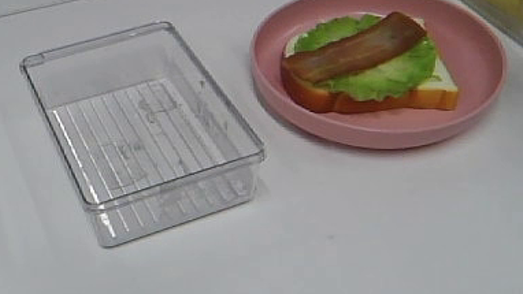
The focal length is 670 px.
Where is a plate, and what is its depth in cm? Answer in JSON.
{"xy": [471, 51], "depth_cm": 58.9}
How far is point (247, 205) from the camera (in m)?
0.502
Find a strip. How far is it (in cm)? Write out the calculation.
Location: (355, 54)
Edge pixels: (295, 76), (418, 24)
Size in the image = sqrt((418 - 295)^2 + (76 - 24)^2) = 134 px
Actual size: about 11.5 cm
Distance from the camera = focal length * actual size / size in the image = 670 * 11.5 / 134 = 57.5 cm
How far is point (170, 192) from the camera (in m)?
0.464
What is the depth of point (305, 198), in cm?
50.5
